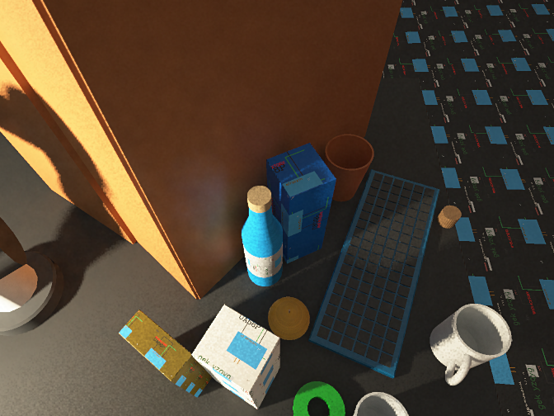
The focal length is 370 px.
Input: Please report the distance between the lens and the cap @ (448, 216). Roughly is fine.
Output: 68 centimeters
Input: Is the box @ (300, 199) less than 20 centimeters from the camera? Reply YES or NO.
Output: NO
Input: Estimate, in the real 3D scene, the distance from the cap @ (448, 216) to the box @ (300, 199). Roughly is fine.
Output: 32 centimeters
Input: How far away from the viewer does the mug @ (476, 333) sit? Roughly is fine.
Output: 58 centimeters
